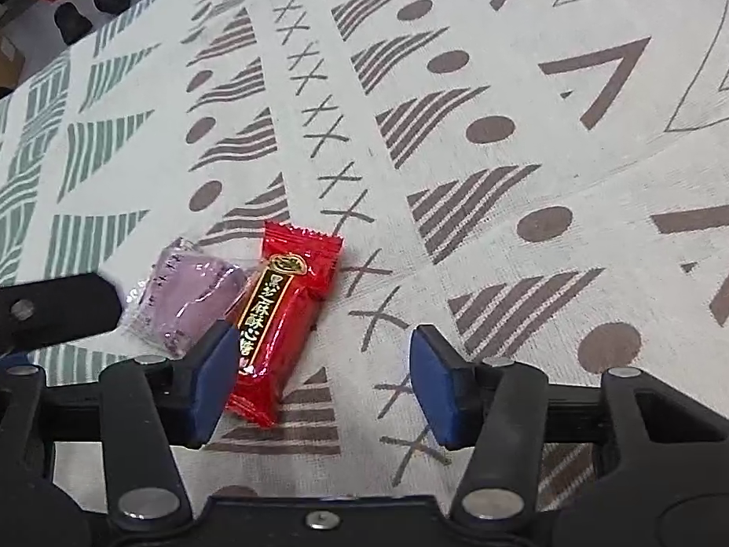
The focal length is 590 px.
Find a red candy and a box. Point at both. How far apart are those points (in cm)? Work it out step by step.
Red candy: pixel (281, 301), depth ≈ 19.4 cm
Box: pixel (1, 64), depth ≈ 184.0 cm
Offset in the image plane ≈ 123.4 cm
Depth offset = 184.0 - 19.4 = 164.6 cm
Distance = √(offset in the image plane² + depth offset²) = √(123.4² + 164.6²) = 205.7 cm
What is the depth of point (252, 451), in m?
0.175
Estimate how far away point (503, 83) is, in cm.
22.0
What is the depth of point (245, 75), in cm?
31.2
